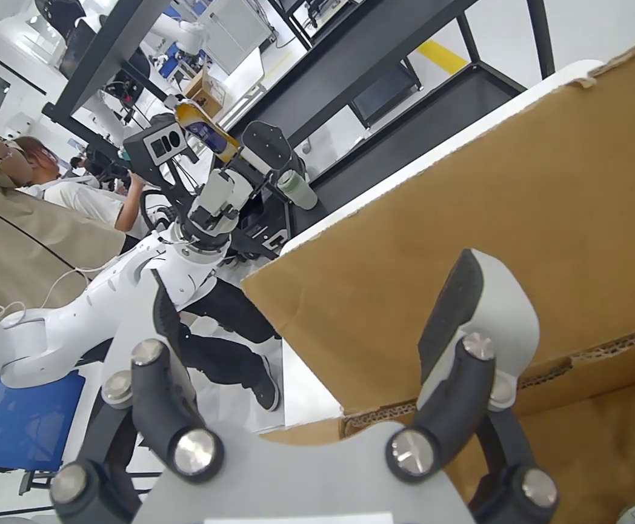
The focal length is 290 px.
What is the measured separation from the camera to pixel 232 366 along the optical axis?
999mm

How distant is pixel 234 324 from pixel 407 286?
870mm

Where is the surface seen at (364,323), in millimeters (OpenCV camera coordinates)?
(27, 37, 172)

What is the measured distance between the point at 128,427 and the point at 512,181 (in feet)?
0.51

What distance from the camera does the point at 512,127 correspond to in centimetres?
10.6

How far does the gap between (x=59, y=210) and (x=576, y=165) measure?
95.1cm

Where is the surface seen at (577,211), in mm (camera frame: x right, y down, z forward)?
(105, -20, 112)

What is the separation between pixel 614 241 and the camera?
0.11 metres

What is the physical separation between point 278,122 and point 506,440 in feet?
2.29

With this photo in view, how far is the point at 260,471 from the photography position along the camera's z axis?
0.06 meters

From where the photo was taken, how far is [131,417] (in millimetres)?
80

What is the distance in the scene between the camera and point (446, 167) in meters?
0.12

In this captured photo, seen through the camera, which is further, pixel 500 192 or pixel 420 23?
pixel 420 23

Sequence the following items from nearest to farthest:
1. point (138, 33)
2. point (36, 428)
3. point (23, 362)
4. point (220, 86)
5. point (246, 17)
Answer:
point (23, 362)
point (138, 33)
point (36, 428)
point (220, 86)
point (246, 17)

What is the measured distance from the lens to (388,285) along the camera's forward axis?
156 millimetres

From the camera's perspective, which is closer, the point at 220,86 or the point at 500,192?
the point at 500,192

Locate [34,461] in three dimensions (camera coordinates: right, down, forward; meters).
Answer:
(-1.017, 0.720, 1.034)

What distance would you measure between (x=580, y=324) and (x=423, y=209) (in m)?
0.09

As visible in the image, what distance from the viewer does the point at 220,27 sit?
2.52 metres

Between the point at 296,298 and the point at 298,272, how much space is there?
1.7 centimetres

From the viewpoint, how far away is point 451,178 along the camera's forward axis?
12.2 centimetres

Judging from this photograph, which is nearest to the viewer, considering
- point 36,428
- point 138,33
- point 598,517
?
point 598,517

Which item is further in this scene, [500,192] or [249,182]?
[249,182]
